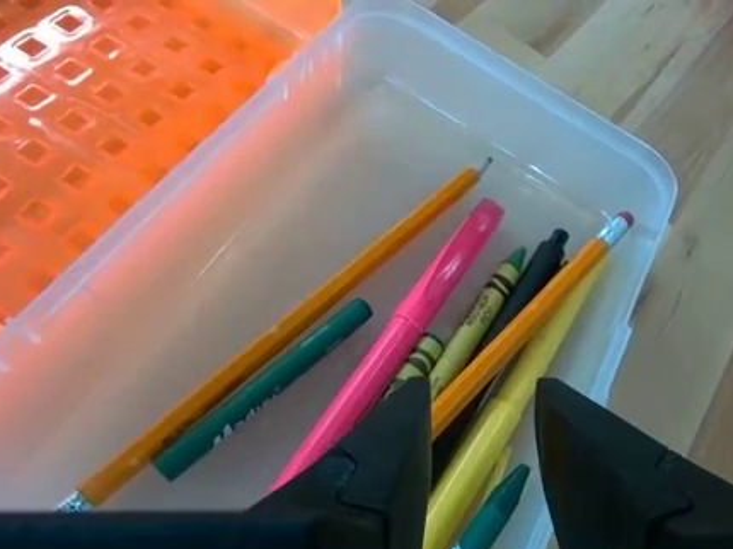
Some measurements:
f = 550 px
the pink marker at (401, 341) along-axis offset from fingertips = 6.3 centimeters
